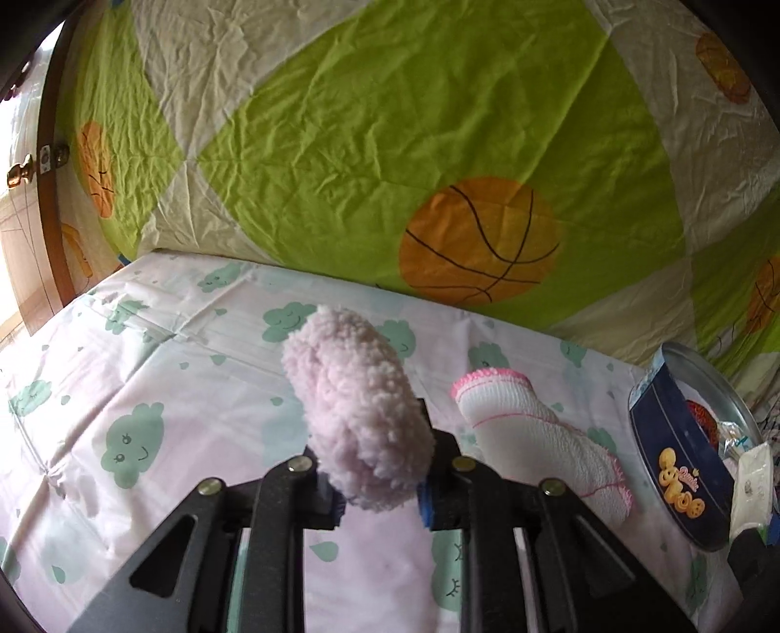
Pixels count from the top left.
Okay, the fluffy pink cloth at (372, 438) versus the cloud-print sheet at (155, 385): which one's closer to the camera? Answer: That would be the fluffy pink cloth.
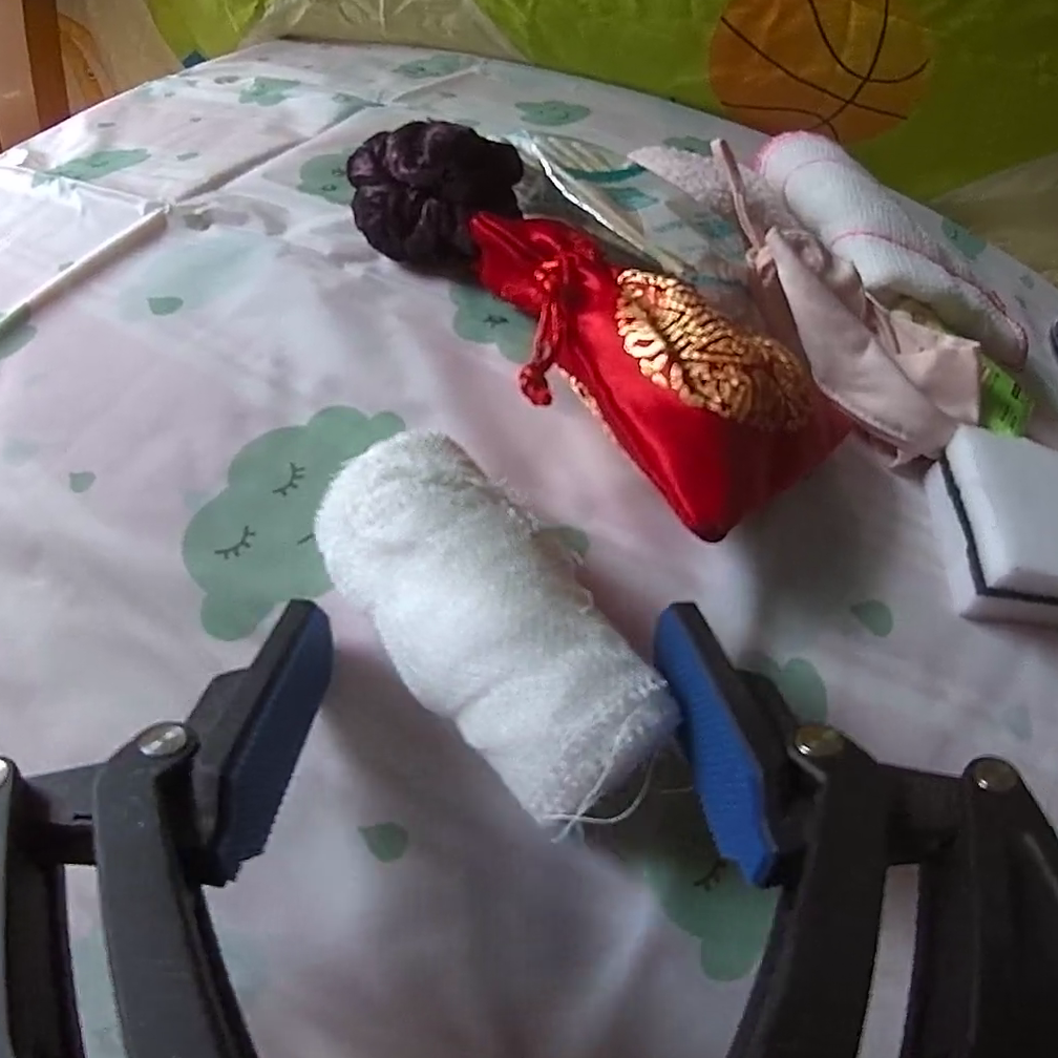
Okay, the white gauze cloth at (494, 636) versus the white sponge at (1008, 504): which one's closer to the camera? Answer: That would be the white gauze cloth.
